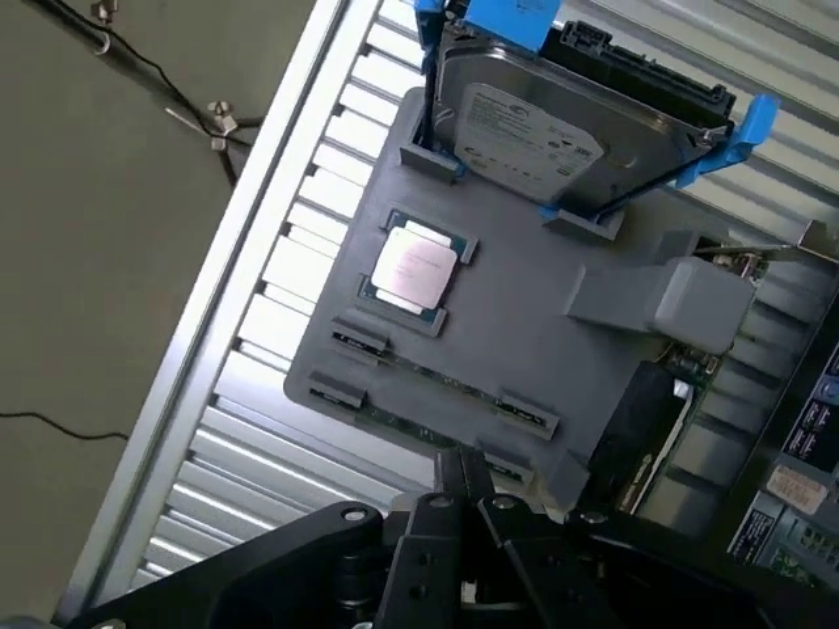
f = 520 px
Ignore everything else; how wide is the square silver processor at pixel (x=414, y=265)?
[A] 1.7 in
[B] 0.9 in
A
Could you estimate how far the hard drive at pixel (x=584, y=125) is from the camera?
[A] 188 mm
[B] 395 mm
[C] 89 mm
A
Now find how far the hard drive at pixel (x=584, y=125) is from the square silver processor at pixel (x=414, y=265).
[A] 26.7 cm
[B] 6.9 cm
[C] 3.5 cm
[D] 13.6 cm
D
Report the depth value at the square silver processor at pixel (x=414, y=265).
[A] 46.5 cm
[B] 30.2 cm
B
